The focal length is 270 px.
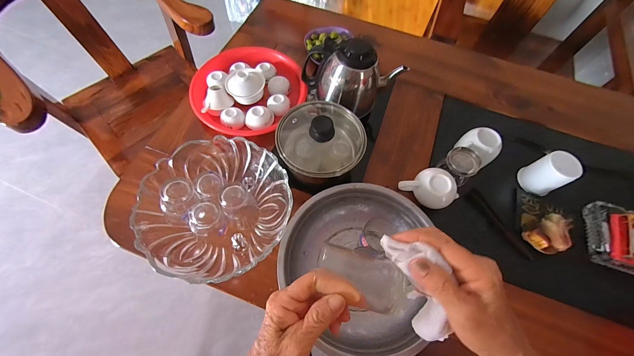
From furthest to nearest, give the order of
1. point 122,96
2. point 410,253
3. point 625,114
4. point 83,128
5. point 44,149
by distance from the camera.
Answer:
point 44,149
point 122,96
point 83,128
point 625,114
point 410,253

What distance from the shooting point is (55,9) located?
877 millimetres

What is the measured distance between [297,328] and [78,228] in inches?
56.97

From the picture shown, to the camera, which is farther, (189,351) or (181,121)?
(189,351)

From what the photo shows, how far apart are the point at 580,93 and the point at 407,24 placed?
1061 mm

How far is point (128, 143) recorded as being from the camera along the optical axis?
947 millimetres

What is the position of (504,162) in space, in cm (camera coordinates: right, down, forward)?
(40.1, -3.3, 56.8)

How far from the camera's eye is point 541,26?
1313 millimetres

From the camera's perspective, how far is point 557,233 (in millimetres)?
500

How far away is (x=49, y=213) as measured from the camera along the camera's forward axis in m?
1.214

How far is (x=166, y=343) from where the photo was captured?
992 mm

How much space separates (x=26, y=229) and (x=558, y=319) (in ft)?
6.019

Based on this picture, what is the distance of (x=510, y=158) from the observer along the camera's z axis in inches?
22.67

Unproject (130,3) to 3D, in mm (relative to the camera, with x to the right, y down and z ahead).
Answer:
(-1239, -1162, 1765)

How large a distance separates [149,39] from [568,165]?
2287mm

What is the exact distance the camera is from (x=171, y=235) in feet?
1.392

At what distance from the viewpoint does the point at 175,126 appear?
1.943ft

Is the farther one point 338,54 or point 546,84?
point 546,84

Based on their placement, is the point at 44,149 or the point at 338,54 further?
the point at 44,149

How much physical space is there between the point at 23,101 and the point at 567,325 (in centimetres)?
128.1

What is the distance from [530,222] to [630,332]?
0.211 m

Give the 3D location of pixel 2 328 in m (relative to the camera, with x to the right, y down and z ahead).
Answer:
(-1.165, 0.558, 0.984)

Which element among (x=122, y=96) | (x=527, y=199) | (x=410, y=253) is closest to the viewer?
(x=410, y=253)
